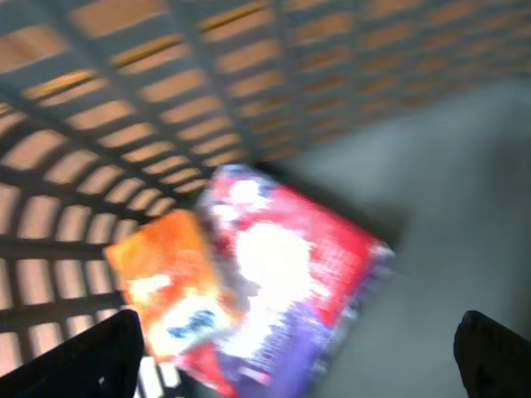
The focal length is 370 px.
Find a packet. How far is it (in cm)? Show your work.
Location: (182, 303)
Edge pixels: (145, 226), (200, 342)
Apparent size = √((200 - 145)² + (342 - 226)²) = 128 px
True size ≈ 7.7 cm
Distance = focal length × true size / apparent size = 370 × 7.7 / 128 = 22.3 cm
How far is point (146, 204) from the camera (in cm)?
25.8
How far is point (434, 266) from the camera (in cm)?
27.5
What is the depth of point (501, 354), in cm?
7.5
